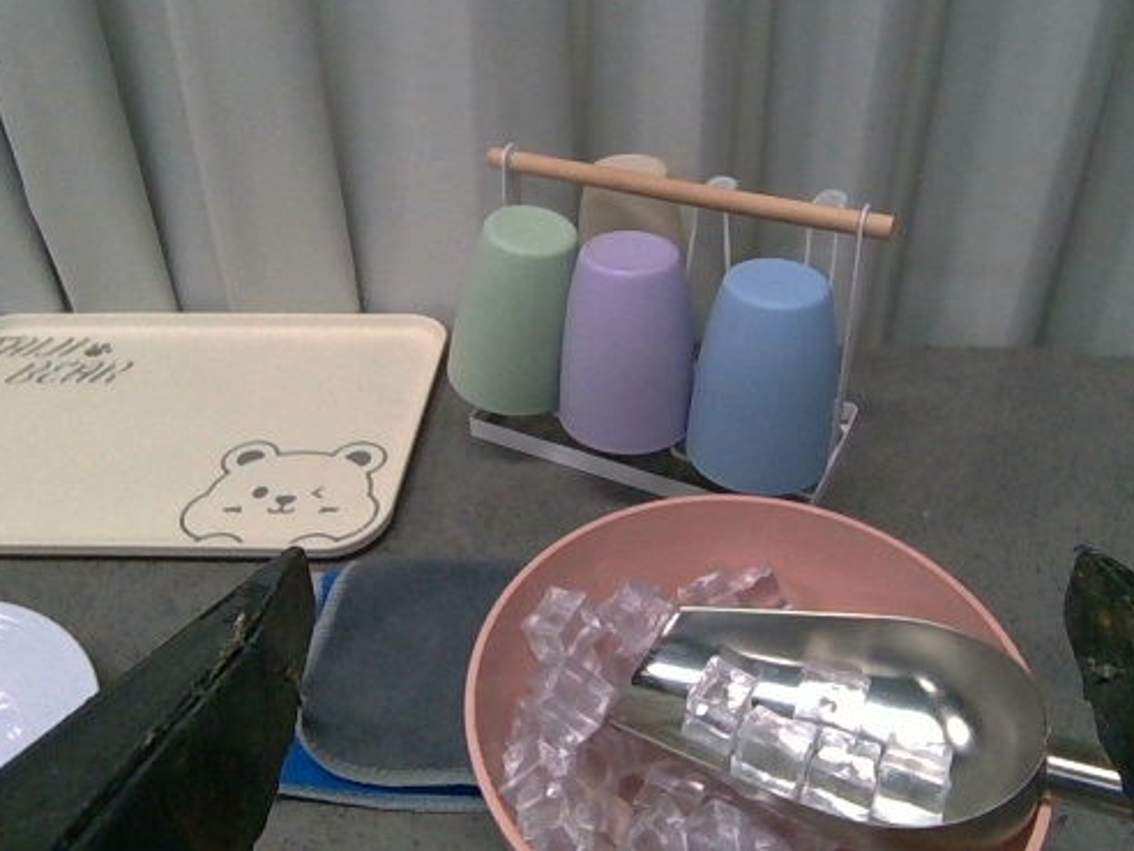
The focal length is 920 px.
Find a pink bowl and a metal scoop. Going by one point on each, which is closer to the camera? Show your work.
Pink bowl: at (837, 563), depth: about 39.7 cm
Metal scoop: at (950, 688), depth: about 31.2 cm
Depths: 31.2 < 39.7
Answer: metal scoop
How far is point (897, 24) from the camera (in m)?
0.61
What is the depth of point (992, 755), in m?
0.29
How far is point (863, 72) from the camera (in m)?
0.63
